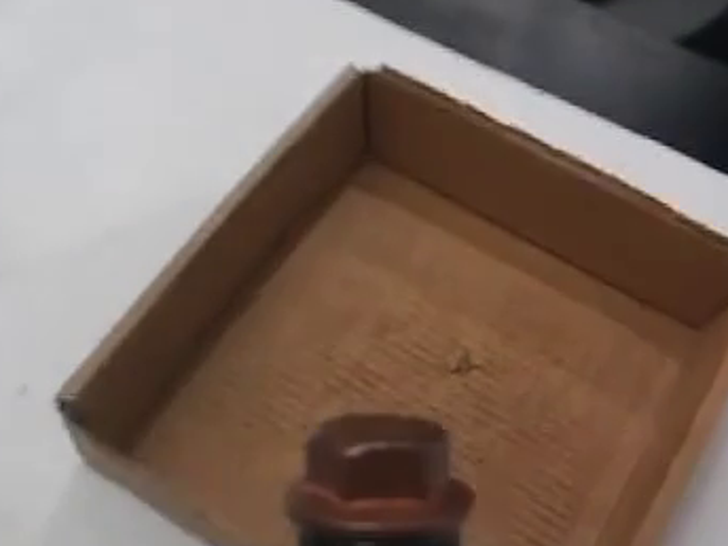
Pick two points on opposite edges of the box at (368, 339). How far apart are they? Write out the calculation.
Actual size ~ 15.4 cm
Edge pixels: (183, 249), (680, 491)
Size in pixels = sqrt((680 - 183)**2 + (491 - 249)**2) = 553 px
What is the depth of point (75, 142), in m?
0.370
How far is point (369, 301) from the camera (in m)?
0.344
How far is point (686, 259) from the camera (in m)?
0.328
